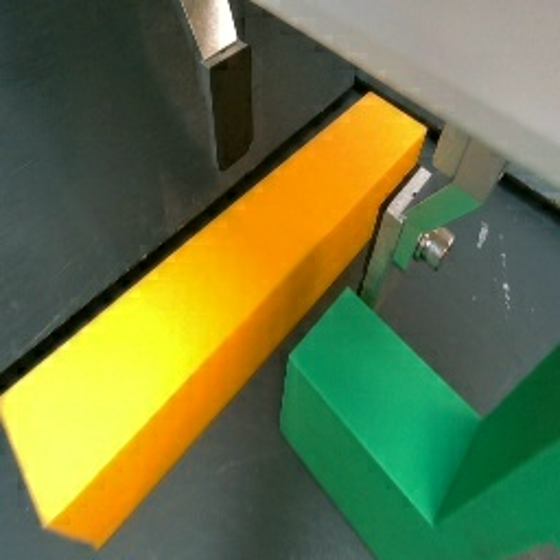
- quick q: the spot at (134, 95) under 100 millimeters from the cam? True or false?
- false
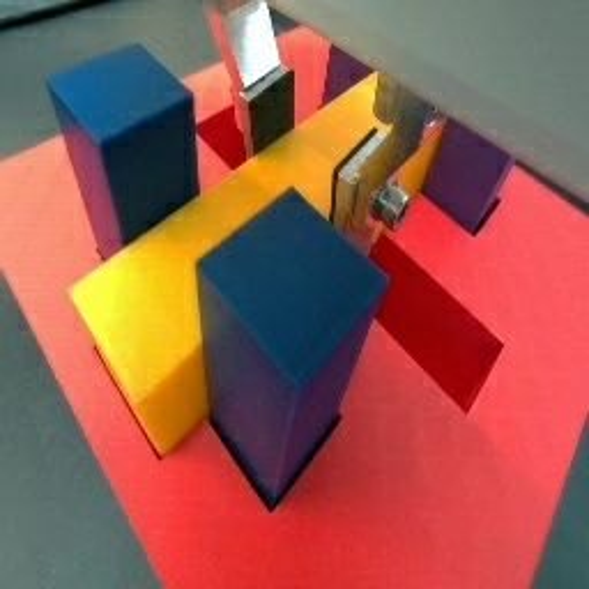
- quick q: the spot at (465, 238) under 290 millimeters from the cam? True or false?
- true
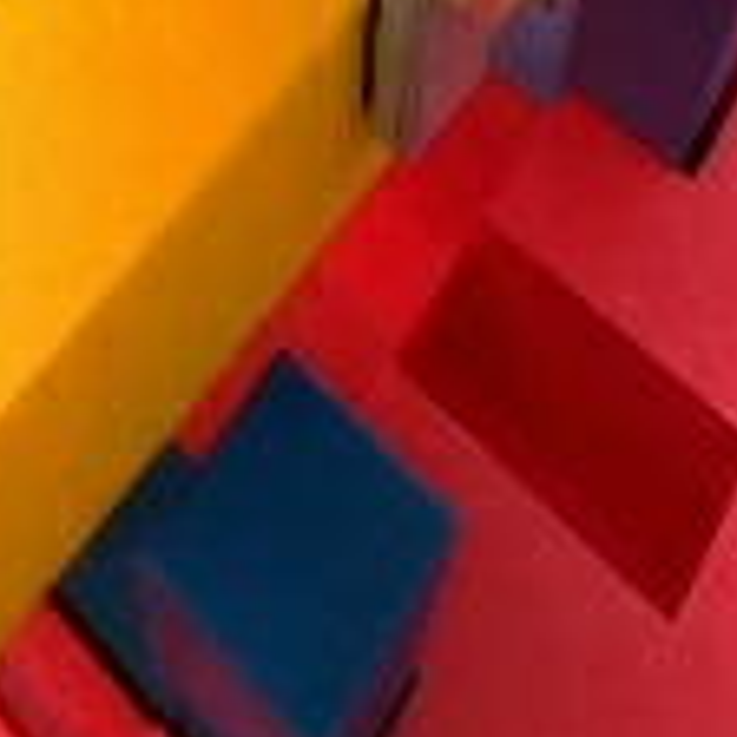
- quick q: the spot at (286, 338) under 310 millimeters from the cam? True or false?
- true
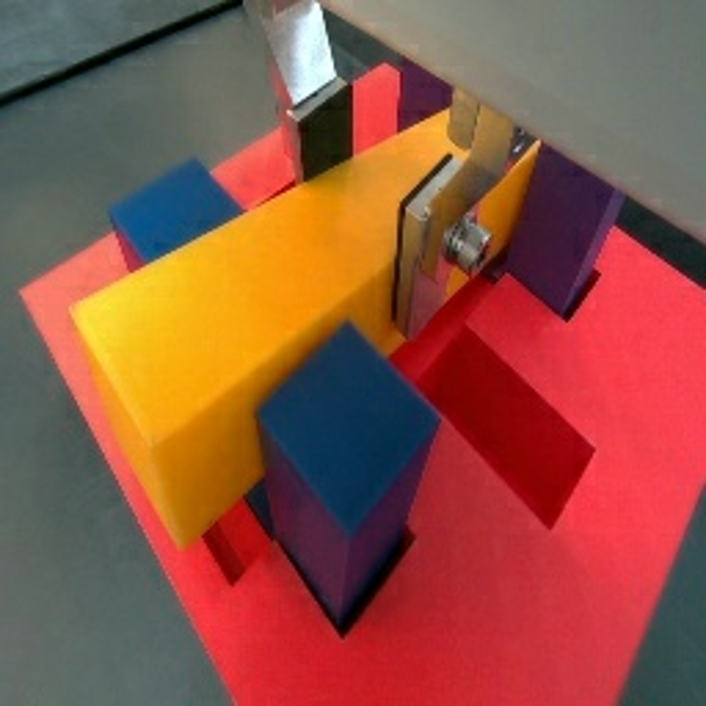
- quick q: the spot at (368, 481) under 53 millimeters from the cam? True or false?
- false
